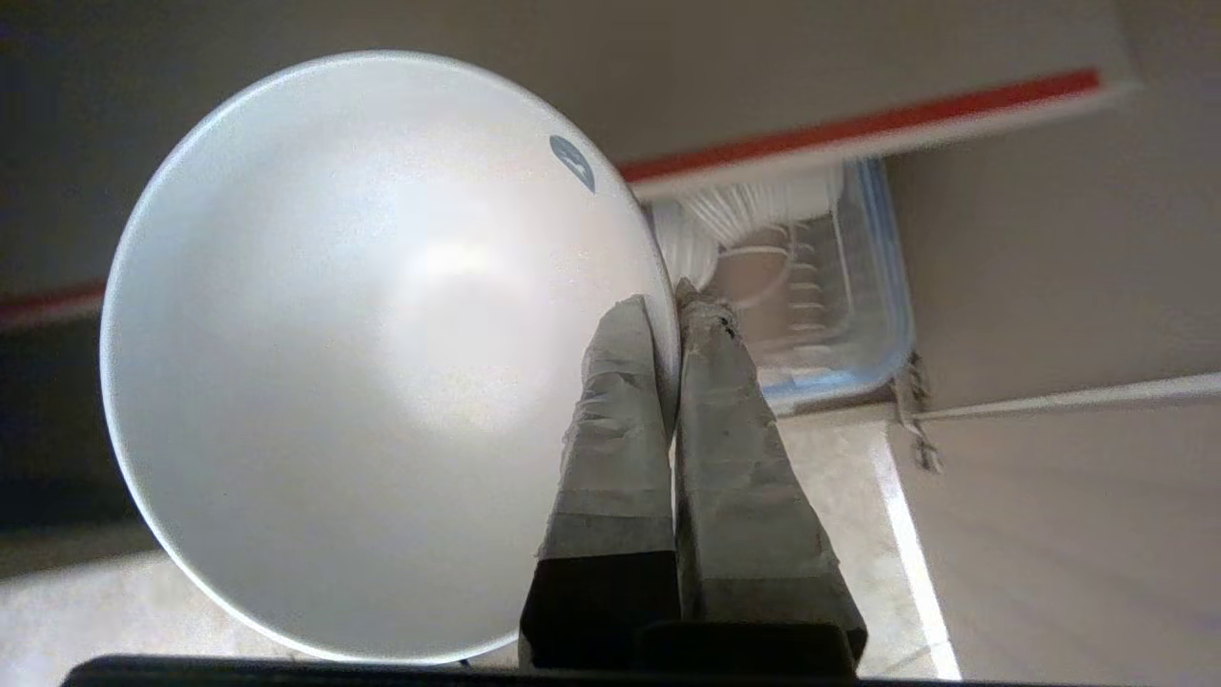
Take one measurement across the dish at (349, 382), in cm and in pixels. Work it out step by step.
Real size: about 11.9 cm
Edge pixels: (213, 597), (531, 96)
Size in pixels = sqrt((531 - 213)^2 + (597 - 96)^2) = 593 px
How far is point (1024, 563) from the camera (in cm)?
35.6
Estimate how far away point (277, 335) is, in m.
0.149
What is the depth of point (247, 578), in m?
0.127
